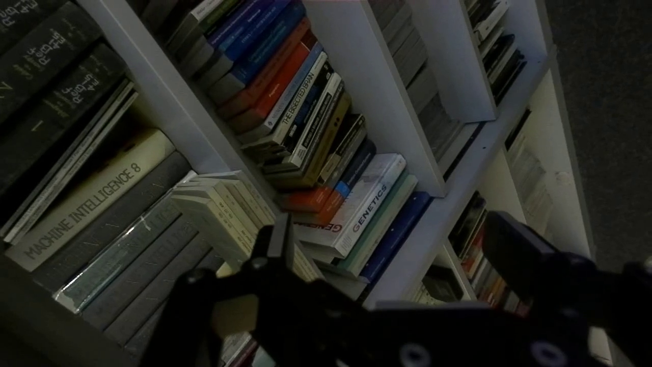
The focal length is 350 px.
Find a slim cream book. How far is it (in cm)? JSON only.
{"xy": [109, 182], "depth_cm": 50.7}
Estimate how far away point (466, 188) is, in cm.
83.5
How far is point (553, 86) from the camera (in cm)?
121.1
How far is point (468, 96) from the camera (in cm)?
99.0
